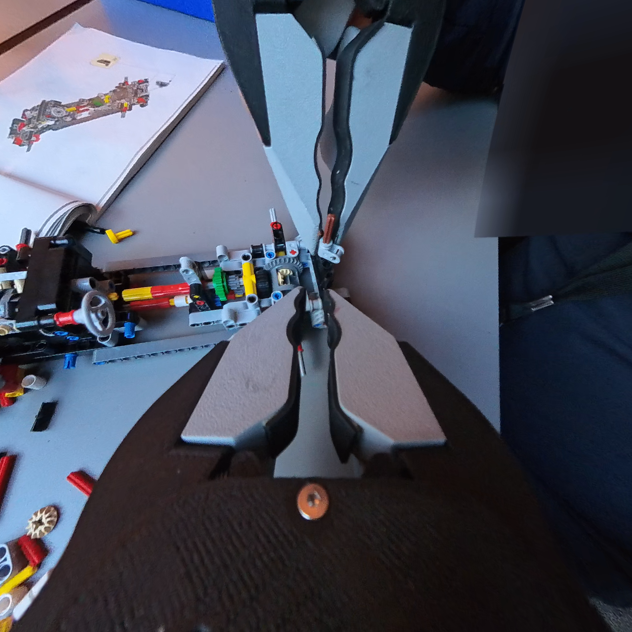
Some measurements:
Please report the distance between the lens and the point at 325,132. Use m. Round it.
about 0.17 m

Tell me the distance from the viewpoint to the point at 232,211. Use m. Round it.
about 0.23 m

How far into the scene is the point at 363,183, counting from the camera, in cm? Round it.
about 14 cm

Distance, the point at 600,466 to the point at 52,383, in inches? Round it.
about 15 in

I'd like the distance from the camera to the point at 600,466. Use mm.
about 191 mm

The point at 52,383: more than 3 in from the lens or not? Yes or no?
yes

